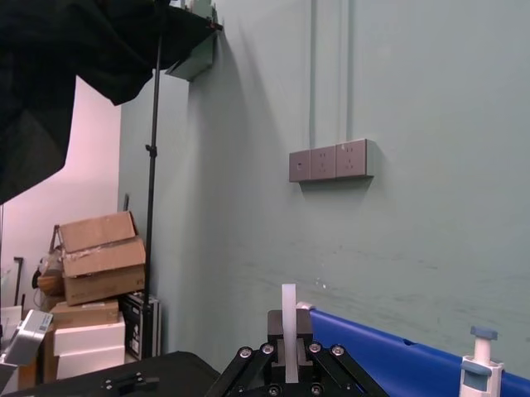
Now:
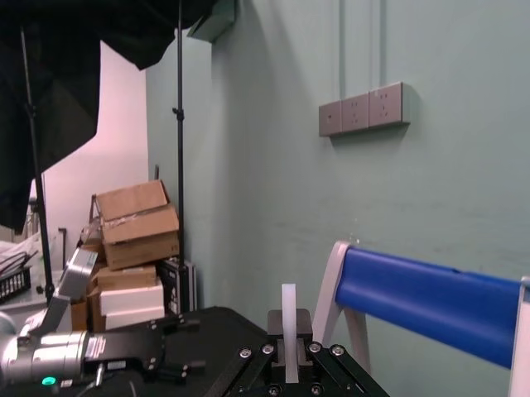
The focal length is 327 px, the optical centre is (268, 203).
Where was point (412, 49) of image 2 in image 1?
[376, 109]
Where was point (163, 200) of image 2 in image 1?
[131, 232]
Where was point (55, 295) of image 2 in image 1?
[2, 362]
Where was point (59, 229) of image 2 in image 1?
[15, 258]
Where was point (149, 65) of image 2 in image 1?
[124, 101]
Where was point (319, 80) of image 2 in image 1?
[290, 128]
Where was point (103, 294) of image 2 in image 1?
[57, 332]
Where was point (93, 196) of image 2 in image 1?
[56, 226]
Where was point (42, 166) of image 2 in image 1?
[3, 198]
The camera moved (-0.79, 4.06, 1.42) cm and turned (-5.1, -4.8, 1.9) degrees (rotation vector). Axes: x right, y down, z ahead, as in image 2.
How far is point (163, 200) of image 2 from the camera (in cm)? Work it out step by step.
In image 1: (131, 232)
Lens distortion: small
Without the rotation = (131, 232) rotated by (5.1, 4.8, -1.9) degrees = (163, 206)
Parallax in y = 206 - 200 = 6 px, too small to triangulate
Estimated depth ≈ 188.5 cm
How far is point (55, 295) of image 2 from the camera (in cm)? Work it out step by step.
In image 1: (2, 362)
Lens distortion: small
Without the rotation = (2, 362) rotated by (5.1, 4.8, -1.9) degrees = (58, 327)
Parallax in y = 327 - 295 = 32 px
Pixels from centre = 327 - 203 = 124 px
Depth = (focal length * move down - pixels from centre * move ahead) / parallax = (327 * 4.06 - 124 * 1.42) / 32 = (1327.62 - 176.08) / 32 = 1151.54 / 32 = 36.0 cm
